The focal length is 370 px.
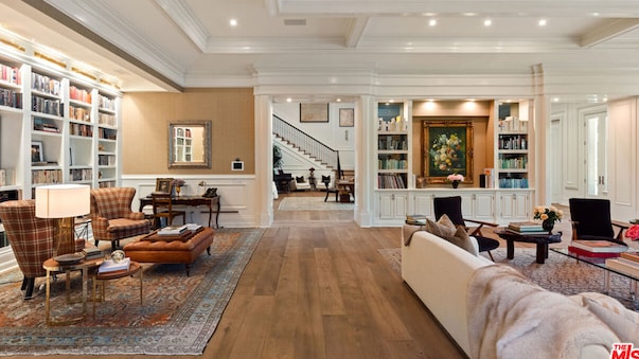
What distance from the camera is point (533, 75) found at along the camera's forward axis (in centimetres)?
782

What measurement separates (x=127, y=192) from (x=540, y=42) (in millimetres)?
7561

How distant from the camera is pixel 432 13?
4.96m

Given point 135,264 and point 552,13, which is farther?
point 552,13

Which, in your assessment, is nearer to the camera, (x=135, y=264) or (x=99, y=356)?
(x=99, y=356)

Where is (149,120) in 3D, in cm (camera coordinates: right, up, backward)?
(-363, 127, -786)

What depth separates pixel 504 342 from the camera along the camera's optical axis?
5.69ft

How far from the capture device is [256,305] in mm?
3477

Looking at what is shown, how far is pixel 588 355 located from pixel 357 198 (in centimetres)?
667

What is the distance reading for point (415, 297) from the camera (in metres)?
3.67

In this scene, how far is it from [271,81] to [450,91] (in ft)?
12.3

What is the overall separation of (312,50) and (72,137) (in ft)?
14.3

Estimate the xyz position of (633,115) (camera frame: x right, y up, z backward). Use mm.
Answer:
(6563, 1329, -7849)

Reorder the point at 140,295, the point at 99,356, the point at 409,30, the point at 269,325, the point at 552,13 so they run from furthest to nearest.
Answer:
the point at 409,30
the point at 552,13
the point at 140,295
the point at 269,325
the point at 99,356

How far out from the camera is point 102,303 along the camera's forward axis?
348 centimetres

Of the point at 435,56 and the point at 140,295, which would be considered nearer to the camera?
the point at 140,295

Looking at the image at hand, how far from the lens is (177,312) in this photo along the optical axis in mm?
3278

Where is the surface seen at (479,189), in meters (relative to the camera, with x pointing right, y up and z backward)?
(3.42, -0.21, -7.94)

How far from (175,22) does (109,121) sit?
3407mm

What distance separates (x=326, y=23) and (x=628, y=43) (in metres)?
5.41

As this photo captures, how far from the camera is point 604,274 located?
4.09 metres

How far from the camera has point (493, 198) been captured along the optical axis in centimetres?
793

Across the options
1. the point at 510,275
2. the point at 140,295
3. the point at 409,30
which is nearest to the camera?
the point at 510,275
